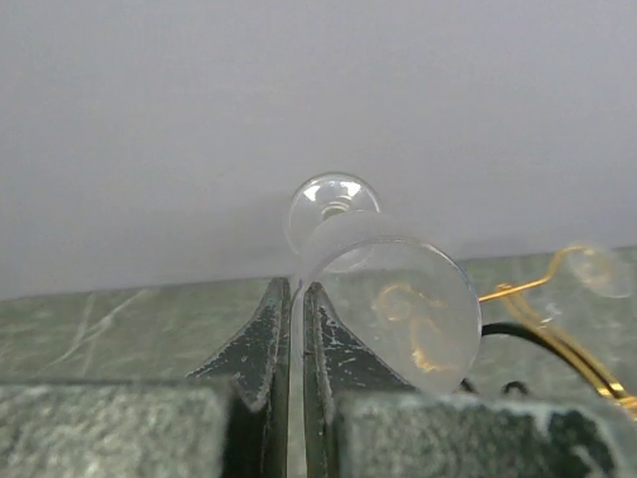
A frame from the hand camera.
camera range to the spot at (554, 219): 30.4 in
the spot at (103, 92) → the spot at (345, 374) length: 16.0 in
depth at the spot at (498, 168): 25.0 in
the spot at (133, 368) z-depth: 23.4 in
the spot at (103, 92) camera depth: 16.2 in
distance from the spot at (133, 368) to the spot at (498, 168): 20.4 in
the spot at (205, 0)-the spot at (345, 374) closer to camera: the spot at (345, 374)
